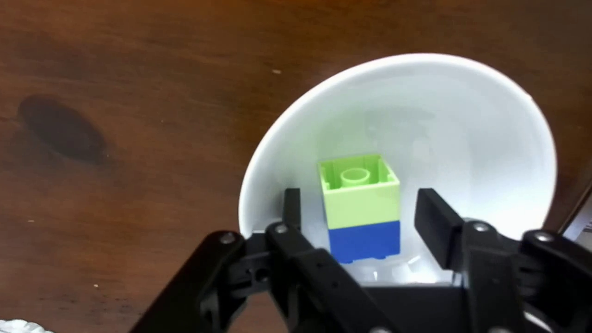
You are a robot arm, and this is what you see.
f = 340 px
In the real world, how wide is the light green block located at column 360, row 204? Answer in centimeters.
~3.2 cm

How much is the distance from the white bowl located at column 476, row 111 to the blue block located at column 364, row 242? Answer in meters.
~0.072 m

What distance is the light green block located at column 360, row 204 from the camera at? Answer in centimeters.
~14.1 cm

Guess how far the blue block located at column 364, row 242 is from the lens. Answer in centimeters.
~14.7 cm

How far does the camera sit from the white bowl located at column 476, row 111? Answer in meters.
~0.142 m

